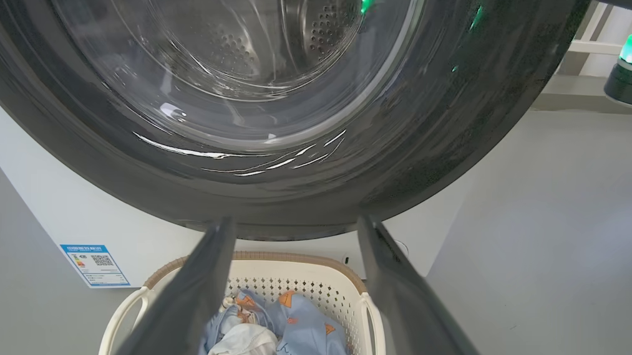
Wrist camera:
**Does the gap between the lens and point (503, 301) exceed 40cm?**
Yes

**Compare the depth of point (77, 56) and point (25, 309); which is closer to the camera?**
Point (77, 56)

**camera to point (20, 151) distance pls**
31cm

